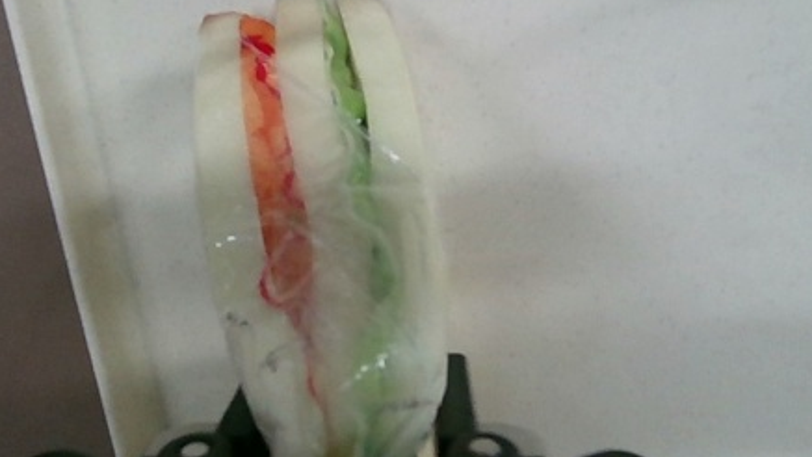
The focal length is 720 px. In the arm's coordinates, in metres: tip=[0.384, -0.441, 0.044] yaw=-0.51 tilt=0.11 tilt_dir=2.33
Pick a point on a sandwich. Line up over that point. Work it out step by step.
Sandwich: at (316, 262)
Where the gripper would land: (364, 388)
Offset right in the image ~ -0.003 m
Offset up in the image ~ 0.038 m
Image right, in the arm's axes = (cos(yaw), sin(yaw)) = (cos(-0.51), sin(-0.51)) = (0.873, -0.488)
Image up, in the arm's axes = (-sin(yaw), cos(yaw)) = (0.488, 0.873)
Move = offset right * image right + offset up * image up = -0.003 * (0.873, -0.488) + 0.038 * (0.488, 0.873) = (0.016, 0.035) m
Target = tip + move = (0.384, -0.441) + (0.016, 0.035) = (0.400, -0.406) m
Length of the move = sqrt(0.016**2 + 0.035**2) = 0.038 m
Already lined up (within 0.02 m)? 0.038 >= 0.02, so no
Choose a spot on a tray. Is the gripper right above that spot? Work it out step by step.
Tray: at (710, 75)
Where the gripper would land: (364, 388)
Offset right in the image ~ 0.084 m
Offset up in the image ~ 0.069 m
Image right, in the arm's axes = (cos(yaw), sin(yaw)) = (cos(-0.51), sin(-0.51)) = (0.873, -0.488)
Image up, in the arm's axes = (-sin(yaw), cos(yaw)) = (0.488, 0.873)
Move = offset right * image right + offset up * image up = 0.084 * (0.873, -0.488) + 0.069 * (0.488, 0.873) = (0.107, 0.019) m
Target = tip + move = (0.384, -0.441) + (0.107, 0.019) = (0.491, -0.422) m
Length of the move = sqrt(0.107**2 + 0.019**2) = 0.109 m
Lined up (within 0.02 m)? 0.109 >= 0.02, so no
